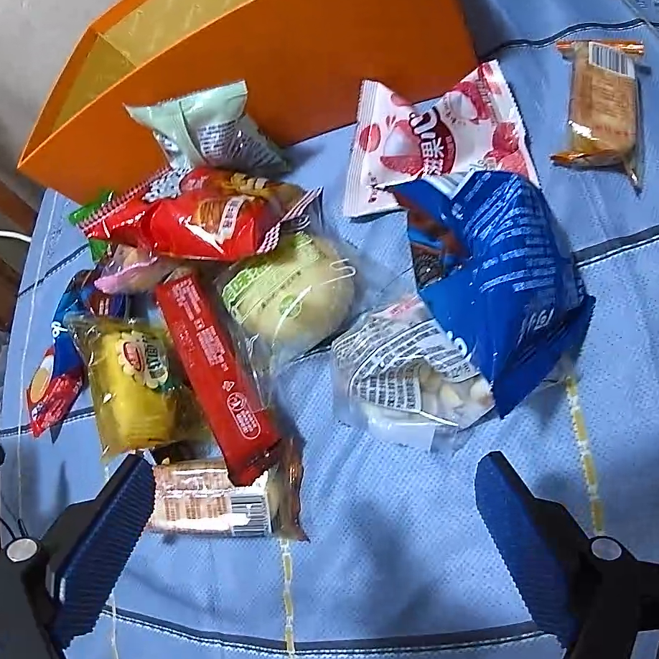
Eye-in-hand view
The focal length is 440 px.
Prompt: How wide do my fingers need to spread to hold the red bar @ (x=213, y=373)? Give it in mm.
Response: 30 mm

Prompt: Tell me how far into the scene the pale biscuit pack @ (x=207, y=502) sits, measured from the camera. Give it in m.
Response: 0.206 m

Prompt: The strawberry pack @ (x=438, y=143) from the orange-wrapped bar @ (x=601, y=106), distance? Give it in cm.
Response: 9.5 cm

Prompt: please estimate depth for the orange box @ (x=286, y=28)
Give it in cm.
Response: 19.6 cm

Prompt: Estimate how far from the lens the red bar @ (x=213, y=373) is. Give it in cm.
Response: 21.9 cm

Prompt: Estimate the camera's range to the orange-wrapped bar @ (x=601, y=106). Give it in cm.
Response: 17.2 cm

